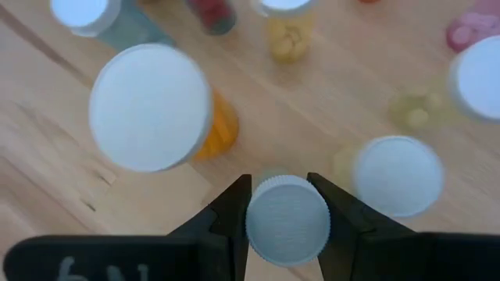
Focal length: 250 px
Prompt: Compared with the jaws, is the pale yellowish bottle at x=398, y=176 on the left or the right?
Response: right

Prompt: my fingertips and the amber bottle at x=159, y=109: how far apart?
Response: around 5.7 cm

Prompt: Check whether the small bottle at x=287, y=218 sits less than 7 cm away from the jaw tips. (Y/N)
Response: Y

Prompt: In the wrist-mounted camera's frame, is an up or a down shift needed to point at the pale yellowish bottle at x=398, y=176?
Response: up

